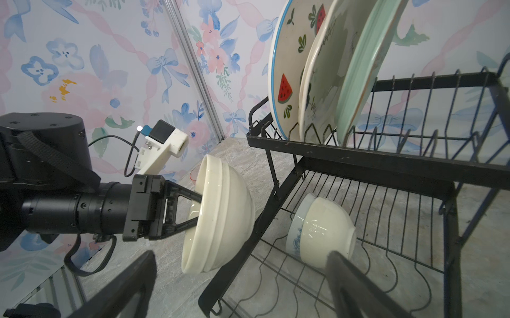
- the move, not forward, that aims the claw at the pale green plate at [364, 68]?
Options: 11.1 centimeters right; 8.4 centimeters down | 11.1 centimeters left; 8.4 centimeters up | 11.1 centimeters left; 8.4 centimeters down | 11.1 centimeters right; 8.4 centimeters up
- 11.1 centimeters right; 8.4 centimeters up
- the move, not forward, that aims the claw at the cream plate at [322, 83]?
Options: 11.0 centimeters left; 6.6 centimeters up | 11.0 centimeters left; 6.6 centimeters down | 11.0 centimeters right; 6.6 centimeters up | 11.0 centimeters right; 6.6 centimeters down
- 11.0 centimeters right; 6.6 centimeters up
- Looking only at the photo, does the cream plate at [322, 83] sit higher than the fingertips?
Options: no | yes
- yes
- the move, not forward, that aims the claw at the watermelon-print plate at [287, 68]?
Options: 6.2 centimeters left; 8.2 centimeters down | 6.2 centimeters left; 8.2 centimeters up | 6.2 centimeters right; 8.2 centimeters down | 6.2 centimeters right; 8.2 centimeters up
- 6.2 centimeters right; 8.2 centimeters up
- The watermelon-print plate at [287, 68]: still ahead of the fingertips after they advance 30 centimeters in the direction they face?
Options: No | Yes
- No
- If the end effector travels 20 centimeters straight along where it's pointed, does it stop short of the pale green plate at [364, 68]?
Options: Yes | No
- No
